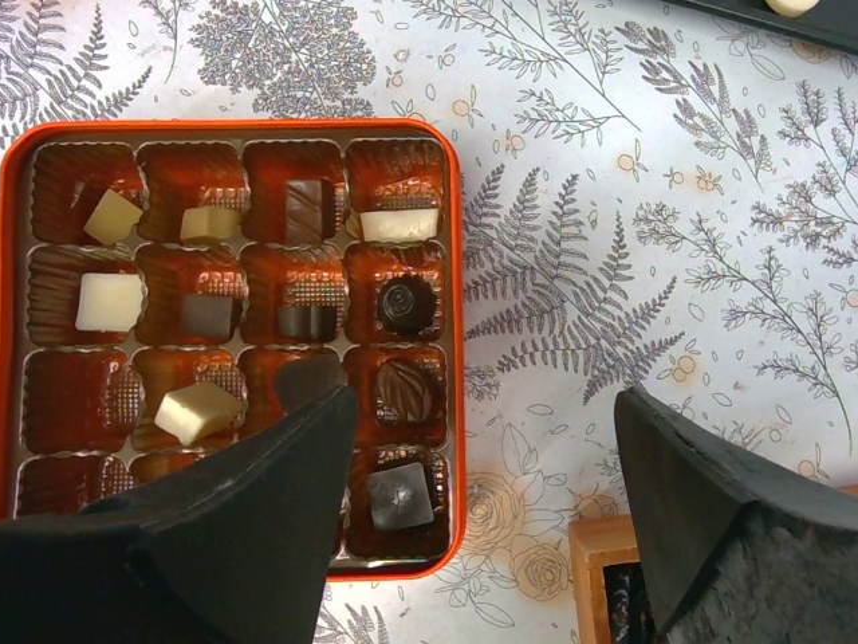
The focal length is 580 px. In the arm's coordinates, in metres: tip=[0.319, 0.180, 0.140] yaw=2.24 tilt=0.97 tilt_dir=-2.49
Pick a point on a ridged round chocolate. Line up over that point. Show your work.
Ridged round chocolate: at (405, 388)
Where the gripper would land: (482, 393)
Gap right in the image ≈ -0.035 m
Gap up in the image ≈ 0.004 m
Image right, in the arm's axes = (cos(yaw), sin(yaw)) = (cos(2.24), sin(2.24)) = (-0.620, 0.784)
Image up, in the arm's axes = (-sin(yaw), cos(yaw)) = (-0.784, -0.620)
Move = gap right × image right + gap up × image up = -0.035 × (-0.620, 0.784) + 0.004 × (-0.784, -0.620) = (0.019, -0.030) m
Target = tip + move = (0.319, 0.180) + (0.019, -0.030) = (0.338, 0.150) m
Length of the move = √(0.019² + (-0.030)²) = 0.036 m
Lined up already (within 0.02 m)? 0.036 ≥ 0.02, so no
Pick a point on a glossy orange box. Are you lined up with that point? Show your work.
Glossy orange box: at (299, 173)
Where the gripper would land: (482, 393)
Gap right in the image ≈ -0.083 m
Gap up in the image ≈ 0.101 m
Image right, in the arm's axes = (cos(yaw), sin(yaw)) = (cos(2.24), sin(2.24)) = (-0.620, 0.784)
Image up, in the arm's axes = (-sin(yaw), cos(yaw)) = (-0.784, -0.620)
Move = gap right × image right + gap up × image up = -0.083 × (-0.620, 0.784) + 0.101 × (-0.784, -0.620) = (-0.028, -0.128) m
Target = tip + move = (0.319, 0.180) + (-0.028, -0.128) = (0.291, 0.052) m
Length of the move = √((-0.028)² + (-0.128)²) = 0.131 m
Lined up (within 0.02 m)? 0.131 ≥ 0.02, so no
